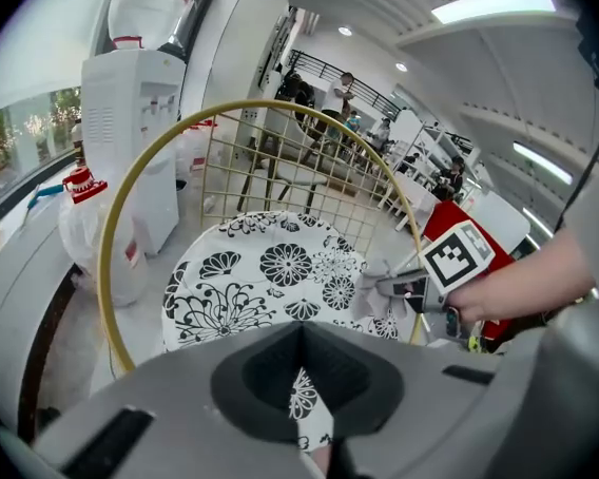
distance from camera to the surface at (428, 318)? 190 mm.
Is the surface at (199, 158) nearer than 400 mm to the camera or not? No.
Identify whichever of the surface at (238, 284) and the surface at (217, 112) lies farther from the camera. The surface at (238, 284).
